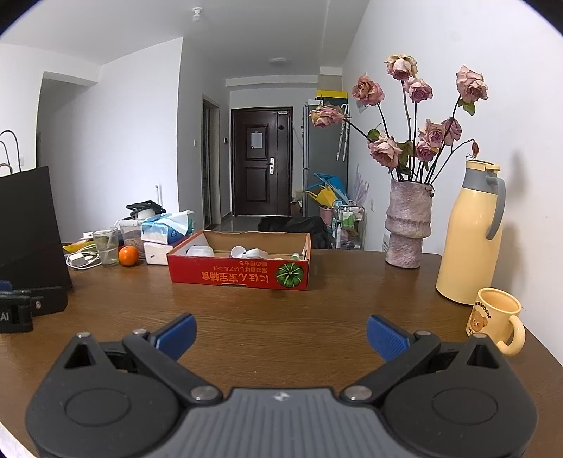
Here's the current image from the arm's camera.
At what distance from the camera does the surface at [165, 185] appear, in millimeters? 2790 mm or so.
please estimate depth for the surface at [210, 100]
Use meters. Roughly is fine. 3.46 m.
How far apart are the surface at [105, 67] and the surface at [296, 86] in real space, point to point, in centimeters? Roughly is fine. It comes to 337 cm.
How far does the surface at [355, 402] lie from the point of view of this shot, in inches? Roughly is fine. Maybe 2 in.
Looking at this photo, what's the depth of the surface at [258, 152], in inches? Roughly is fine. That's 186 in.
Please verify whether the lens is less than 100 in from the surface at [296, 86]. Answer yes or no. No.
